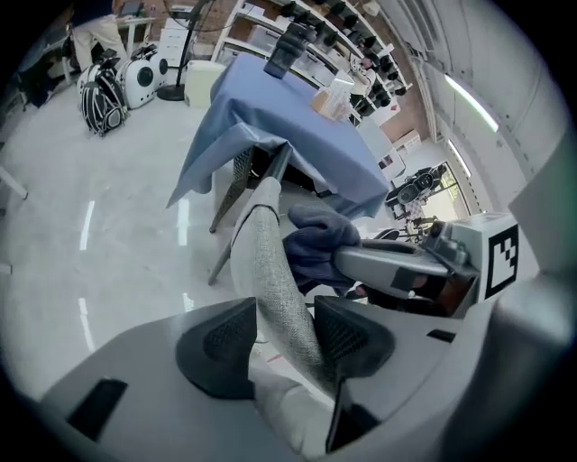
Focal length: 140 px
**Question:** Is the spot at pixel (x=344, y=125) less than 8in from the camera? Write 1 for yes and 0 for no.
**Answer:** 0

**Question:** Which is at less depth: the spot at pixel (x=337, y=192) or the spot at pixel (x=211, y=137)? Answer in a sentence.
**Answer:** Of the spot at pixel (x=337, y=192) and the spot at pixel (x=211, y=137), nearest the camera position is the spot at pixel (x=211, y=137).

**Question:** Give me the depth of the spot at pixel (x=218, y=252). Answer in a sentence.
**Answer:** The estimated depth of the spot at pixel (x=218, y=252) from the camera is 26.4in.

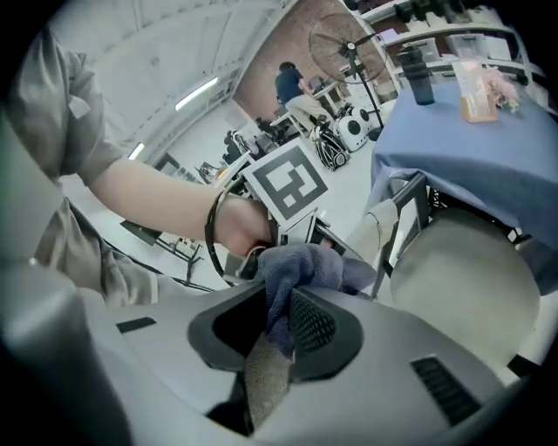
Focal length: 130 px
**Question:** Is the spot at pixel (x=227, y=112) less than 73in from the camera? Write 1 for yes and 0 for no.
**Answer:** 0

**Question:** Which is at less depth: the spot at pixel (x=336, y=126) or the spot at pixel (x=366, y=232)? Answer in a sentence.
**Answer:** Of the spot at pixel (x=336, y=126) and the spot at pixel (x=366, y=232), nearest the camera position is the spot at pixel (x=366, y=232).

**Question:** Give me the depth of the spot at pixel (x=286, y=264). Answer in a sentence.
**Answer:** The estimated depth of the spot at pixel (x=286, y=264) from the camera is 3.8in.

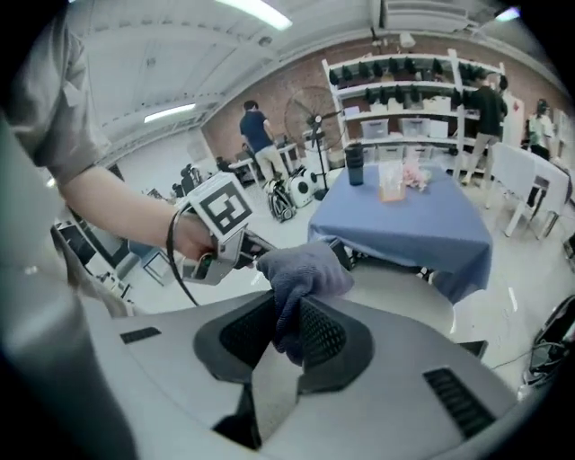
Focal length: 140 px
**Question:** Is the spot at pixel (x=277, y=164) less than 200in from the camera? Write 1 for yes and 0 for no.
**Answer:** 1

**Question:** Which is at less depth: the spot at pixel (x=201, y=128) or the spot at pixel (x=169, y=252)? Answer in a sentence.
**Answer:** Of the spot at pixel (x=201, y=128) and the spot at pixel (x=169, y=252), nearest the camera position is the spot at pixel (x=169, y=252).

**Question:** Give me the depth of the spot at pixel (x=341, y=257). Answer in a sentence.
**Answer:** The estimated depth of the spot at pixel (x=341, y=257) from the camera is 18.9in.

